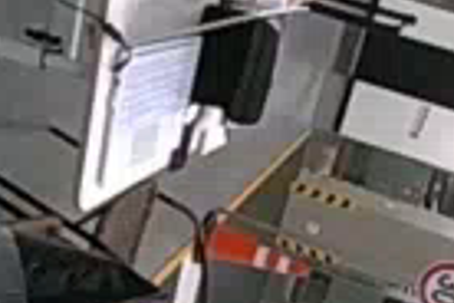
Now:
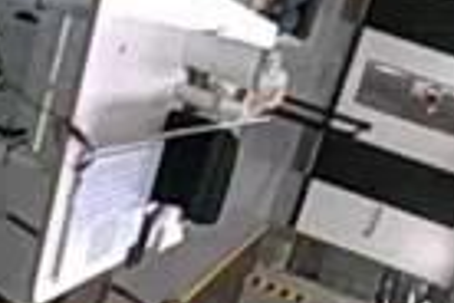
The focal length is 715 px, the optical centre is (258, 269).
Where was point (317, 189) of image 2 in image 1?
[361, 90]
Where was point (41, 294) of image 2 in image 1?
[86, 200]
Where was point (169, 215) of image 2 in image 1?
[210, 117]
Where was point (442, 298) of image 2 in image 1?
out of view
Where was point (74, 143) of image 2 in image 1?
[109, 42]
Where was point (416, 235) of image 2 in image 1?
out of view
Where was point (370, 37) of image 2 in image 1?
out of view
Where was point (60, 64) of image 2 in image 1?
out of view
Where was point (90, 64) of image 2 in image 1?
out of view
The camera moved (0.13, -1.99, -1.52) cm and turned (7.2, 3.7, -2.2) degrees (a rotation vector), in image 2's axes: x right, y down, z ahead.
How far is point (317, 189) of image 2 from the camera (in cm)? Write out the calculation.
In image 1: (361, 90)
Lens distortion: small
Without the rotation = (361, 90) rotated by (-7.2, -3.7, 2.2) degrees = (317, 187)
Disparity in y = 187 - 189 = -2 px, too small to triangulate
Estimated depth: about 897.8 cm
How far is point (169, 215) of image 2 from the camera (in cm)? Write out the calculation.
In image 1: (210, 117)
Lens distortion: small
Without the rotation = (210, 117) rotated by (-7.2, -3.7, 2.2) degrees = (169, 206)
Disparity in y = 206 - 215 = -9 px, too small to triangulate
Estimated depth: about 170.2 cm
